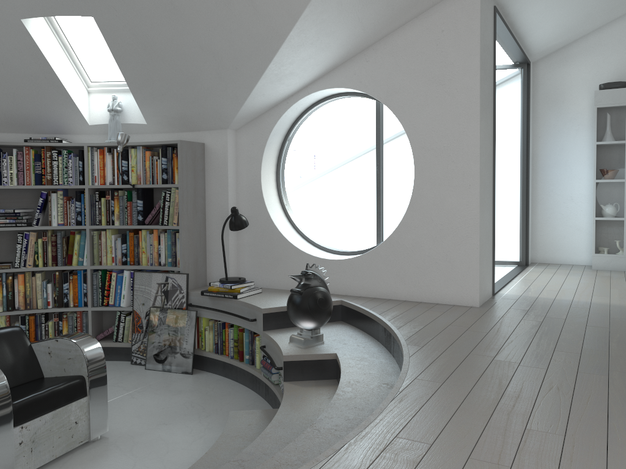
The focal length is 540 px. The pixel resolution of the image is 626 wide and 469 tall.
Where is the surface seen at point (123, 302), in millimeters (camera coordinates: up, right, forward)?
(-794, -1786, 5099)

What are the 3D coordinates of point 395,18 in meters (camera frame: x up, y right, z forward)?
(1.52, 0.63, 4.12)

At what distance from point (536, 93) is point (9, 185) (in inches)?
231

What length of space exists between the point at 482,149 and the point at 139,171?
3034mm

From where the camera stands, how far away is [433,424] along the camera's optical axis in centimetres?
201

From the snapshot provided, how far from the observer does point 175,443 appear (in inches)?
134

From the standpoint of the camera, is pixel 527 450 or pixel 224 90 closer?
pixel 527 450

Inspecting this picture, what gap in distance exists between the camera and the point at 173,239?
4.97 m

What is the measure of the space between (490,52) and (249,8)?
1.99m

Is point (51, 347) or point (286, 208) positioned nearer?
point (51, 347)

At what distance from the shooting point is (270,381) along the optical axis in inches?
157

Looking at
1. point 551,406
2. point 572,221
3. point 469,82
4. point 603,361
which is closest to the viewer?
point 551,406

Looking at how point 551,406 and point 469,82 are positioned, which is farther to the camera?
point 469,82

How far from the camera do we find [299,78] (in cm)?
452

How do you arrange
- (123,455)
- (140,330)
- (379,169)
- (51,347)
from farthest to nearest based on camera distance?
(379,169) > (140,330) > (51,347) > (123,455)

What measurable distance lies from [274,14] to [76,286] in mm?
3173

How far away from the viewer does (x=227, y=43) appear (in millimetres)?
4000

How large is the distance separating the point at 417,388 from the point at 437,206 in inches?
81.7

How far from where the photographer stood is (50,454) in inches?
122

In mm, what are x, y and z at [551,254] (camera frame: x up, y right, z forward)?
(-449, 2911, 6625)

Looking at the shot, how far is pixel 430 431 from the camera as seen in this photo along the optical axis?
195 cm

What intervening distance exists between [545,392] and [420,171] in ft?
7.39

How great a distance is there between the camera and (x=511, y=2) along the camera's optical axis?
464cm
